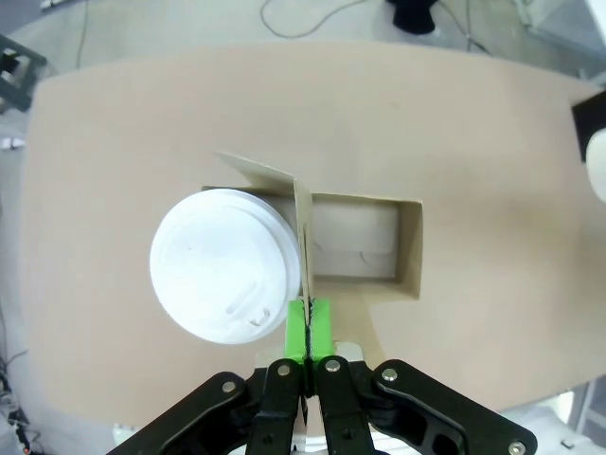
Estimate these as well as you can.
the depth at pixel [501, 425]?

about 7.1 centimeters

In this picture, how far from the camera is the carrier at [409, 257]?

about 42.8 centimeters

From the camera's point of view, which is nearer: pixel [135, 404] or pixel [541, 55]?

pixel [135, 404]

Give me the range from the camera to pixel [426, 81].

about 47.6 centimeters

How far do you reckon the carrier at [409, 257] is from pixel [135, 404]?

about 46.6 centimeters

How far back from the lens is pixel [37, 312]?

about 44.9 centimeters

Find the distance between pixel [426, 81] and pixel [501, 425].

about 51.6 centimeters

